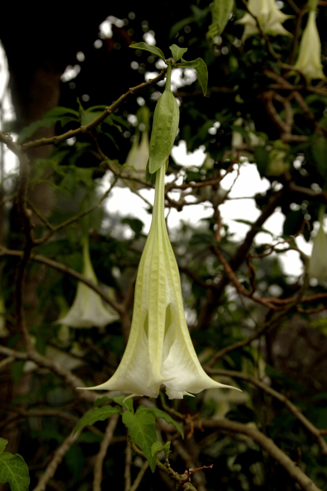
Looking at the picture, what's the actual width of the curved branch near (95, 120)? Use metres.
About 0.006 metres.
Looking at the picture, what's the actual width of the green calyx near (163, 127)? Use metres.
About 0.021 metres.
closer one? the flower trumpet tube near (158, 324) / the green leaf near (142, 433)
The flower trumpet tube.
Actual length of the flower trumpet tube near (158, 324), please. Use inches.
About 7.0 inches.
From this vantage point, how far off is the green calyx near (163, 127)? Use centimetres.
About 47.5 centimetres.
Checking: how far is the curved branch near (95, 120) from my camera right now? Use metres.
About 0.483 metres.
